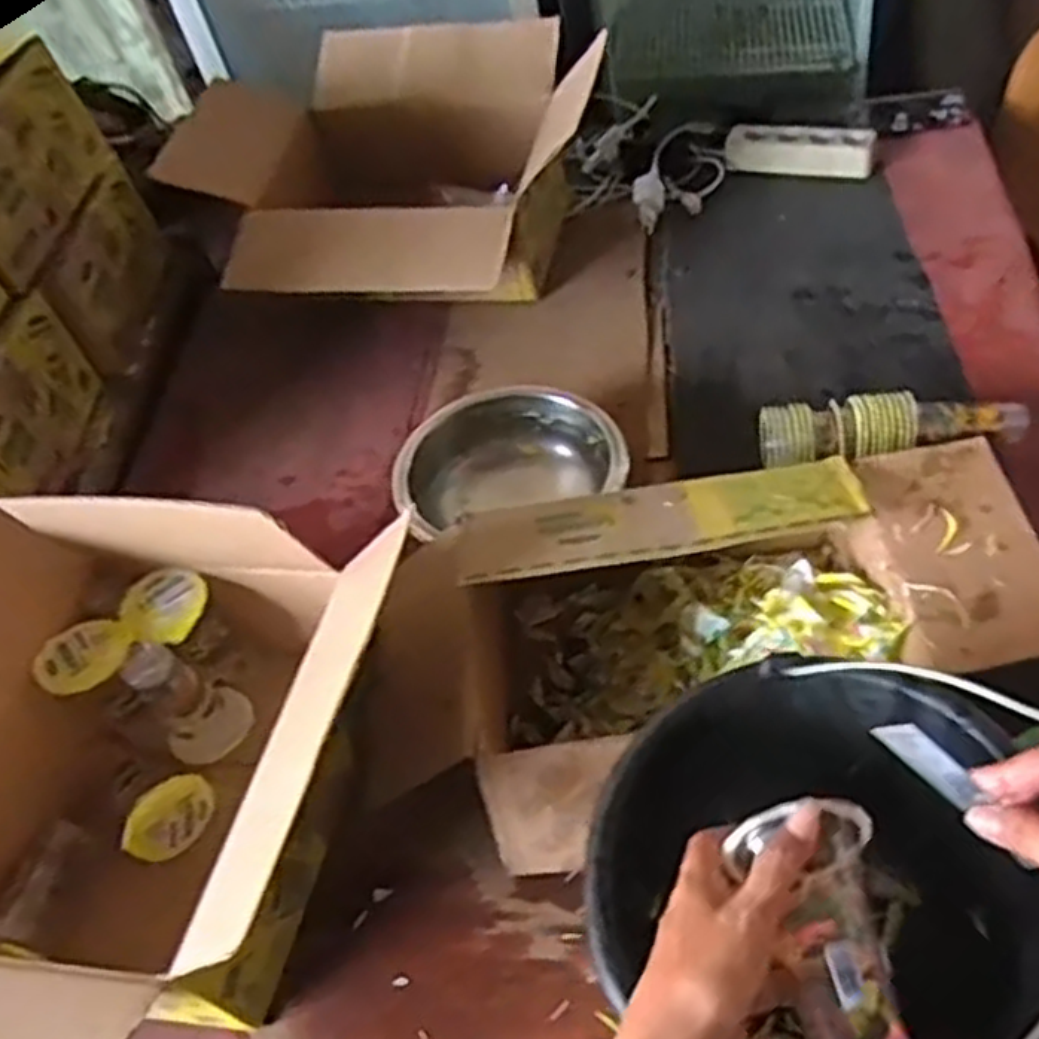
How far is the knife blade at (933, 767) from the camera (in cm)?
48.4
